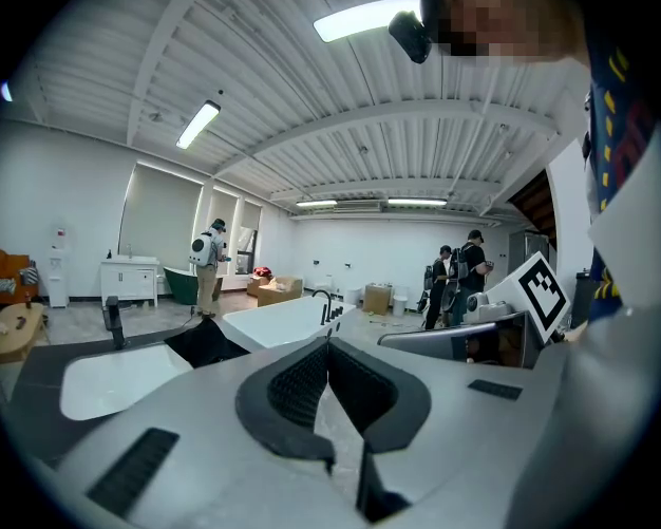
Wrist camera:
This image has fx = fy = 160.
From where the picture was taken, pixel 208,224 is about 3.19 meters away.
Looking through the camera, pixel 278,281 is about 3.39 meters away.
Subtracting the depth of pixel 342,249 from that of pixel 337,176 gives -1.92 meters.
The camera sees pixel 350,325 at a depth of 2.10 meters.
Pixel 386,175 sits 2.87 meters from the camera.
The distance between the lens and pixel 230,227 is 3.78 meters.
